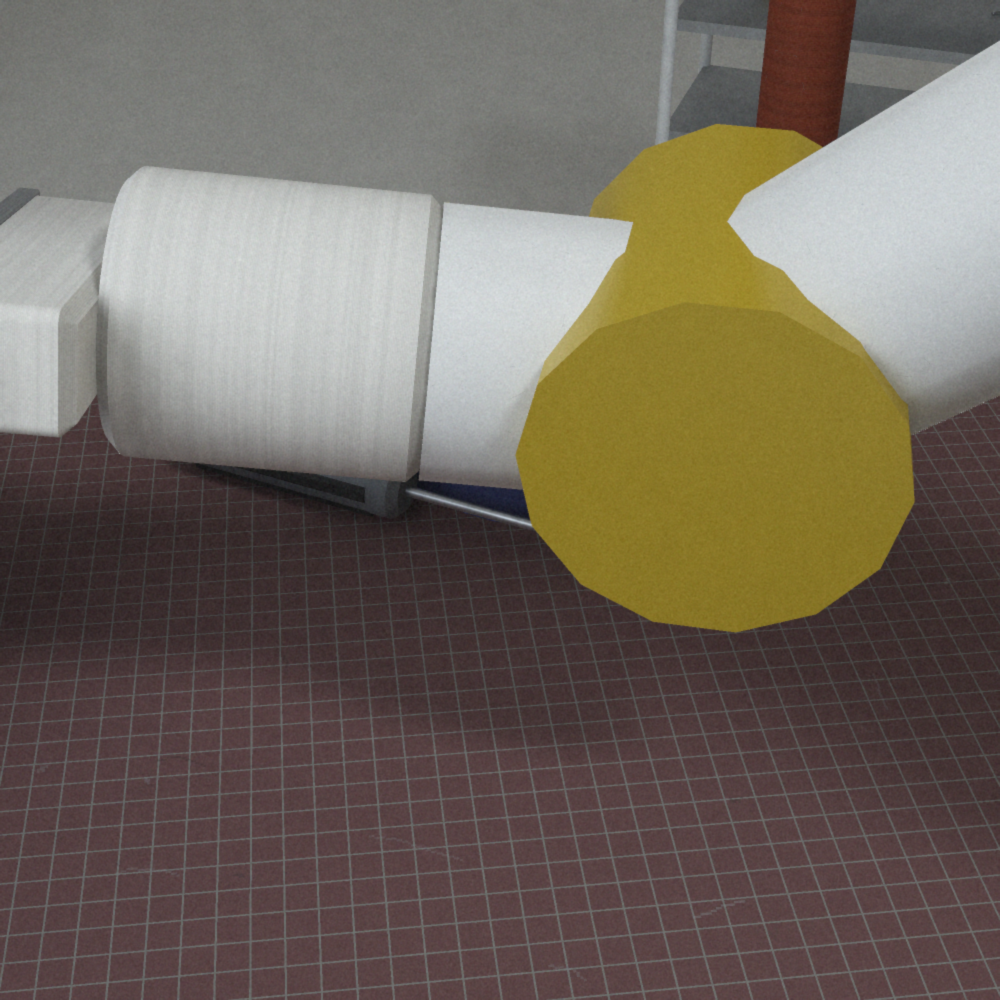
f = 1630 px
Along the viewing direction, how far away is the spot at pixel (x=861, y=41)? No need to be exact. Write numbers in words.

one thousand eight hundred twelve millimetres

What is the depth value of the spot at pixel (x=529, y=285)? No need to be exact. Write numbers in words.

three hundred fifty-three millimetres

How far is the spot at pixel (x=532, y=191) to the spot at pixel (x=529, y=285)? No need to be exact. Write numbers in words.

two thousand four hundred seventy-four millimetres

